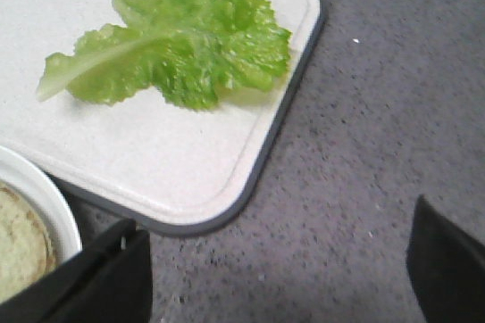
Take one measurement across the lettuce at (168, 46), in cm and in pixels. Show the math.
True size ≈ 14.0 cm
Opposite edges: (77, 41), (288, 53)
Size in the image = √((288 - 77)² + (53 - 41)²) = 211 px
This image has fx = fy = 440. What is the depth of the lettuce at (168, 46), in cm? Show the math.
Distance from the camera = focal length × true size / size in the image = 440 × 14.0 / 211 = 29.2 cm
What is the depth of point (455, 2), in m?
0.410
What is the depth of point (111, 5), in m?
0.332
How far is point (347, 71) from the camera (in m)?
0.343
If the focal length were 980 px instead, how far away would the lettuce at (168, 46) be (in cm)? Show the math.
Distance from the camera = focal length × true size / size in the image = 980 × 14.0 / 211 = 65.0 cm
